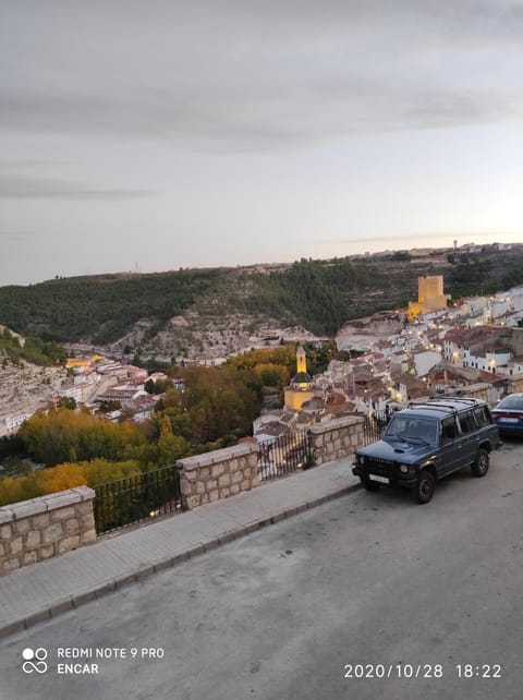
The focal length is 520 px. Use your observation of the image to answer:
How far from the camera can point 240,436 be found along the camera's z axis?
51.7 meters

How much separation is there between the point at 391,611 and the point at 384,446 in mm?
3530

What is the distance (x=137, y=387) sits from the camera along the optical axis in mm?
79938

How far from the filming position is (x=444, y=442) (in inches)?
328

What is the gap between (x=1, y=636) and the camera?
5.05 meters

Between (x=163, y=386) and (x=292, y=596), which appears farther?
(x=163, y=386)

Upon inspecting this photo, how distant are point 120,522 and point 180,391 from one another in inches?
2028

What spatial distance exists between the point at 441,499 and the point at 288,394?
47.7 meters

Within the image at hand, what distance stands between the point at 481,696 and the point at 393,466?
403 cm

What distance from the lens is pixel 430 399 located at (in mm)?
10602

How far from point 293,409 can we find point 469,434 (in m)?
43.5

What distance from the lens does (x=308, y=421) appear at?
40219 millimetres

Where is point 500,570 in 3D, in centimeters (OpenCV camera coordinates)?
(270, 249, 588)

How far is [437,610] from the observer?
5.15 meters

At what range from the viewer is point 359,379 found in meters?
48.8

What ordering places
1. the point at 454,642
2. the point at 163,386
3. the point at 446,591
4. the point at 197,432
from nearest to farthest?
the point at 454,642
the point at 446,591
the point at 197,432
the point at 163,386

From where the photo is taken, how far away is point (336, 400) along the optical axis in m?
44.8

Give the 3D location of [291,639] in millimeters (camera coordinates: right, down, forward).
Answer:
(276, 2665, 4793)

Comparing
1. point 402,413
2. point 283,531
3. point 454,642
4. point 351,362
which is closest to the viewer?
point 454,642

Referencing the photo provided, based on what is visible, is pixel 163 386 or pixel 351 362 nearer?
pixel 351 362

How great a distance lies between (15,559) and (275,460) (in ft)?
15.5

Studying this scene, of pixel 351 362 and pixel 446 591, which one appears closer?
pixel 446 591

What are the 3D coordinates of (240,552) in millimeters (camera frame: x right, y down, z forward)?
(-271, 2574, 6625)
